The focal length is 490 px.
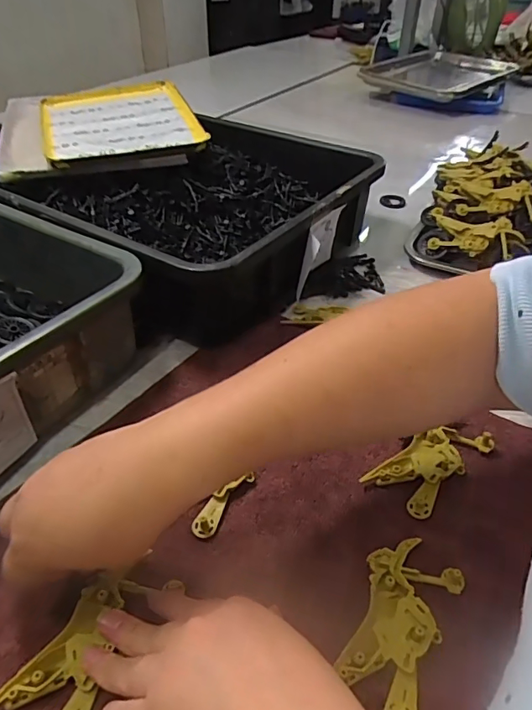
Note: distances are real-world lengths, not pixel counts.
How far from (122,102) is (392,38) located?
1.045 metres

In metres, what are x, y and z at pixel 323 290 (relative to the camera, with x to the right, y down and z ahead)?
(0.066, -0.074, 0.558)

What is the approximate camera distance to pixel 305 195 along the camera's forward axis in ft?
2.181

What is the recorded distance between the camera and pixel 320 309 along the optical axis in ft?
1.689

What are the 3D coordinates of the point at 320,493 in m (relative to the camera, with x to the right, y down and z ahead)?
(0.038, 0.098, 0.344)

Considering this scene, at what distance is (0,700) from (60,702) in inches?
1.13

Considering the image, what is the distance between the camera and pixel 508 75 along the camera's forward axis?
1282 mm

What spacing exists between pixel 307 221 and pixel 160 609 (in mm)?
360

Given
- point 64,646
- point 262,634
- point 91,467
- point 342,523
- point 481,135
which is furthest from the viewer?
point 481,135

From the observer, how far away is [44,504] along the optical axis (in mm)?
240

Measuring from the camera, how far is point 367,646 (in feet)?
0.878

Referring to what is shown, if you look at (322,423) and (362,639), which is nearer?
(322,423)

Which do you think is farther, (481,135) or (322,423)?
(481,135)

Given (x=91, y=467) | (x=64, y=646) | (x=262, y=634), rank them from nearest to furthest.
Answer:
1. (x=262, y=634)
2. (x=91, y=467)
3. (x=64, y=646)

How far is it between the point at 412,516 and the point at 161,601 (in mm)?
175

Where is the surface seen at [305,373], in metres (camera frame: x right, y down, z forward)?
(0.020, 0.009, 0.246)

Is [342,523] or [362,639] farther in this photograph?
[342,523]

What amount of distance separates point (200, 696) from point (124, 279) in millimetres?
291

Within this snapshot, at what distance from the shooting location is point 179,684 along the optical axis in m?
0.194

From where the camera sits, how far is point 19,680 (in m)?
0.251

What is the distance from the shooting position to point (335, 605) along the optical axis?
29.7 cm

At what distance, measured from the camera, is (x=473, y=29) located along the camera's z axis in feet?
5.359

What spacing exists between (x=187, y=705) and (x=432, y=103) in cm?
125.5
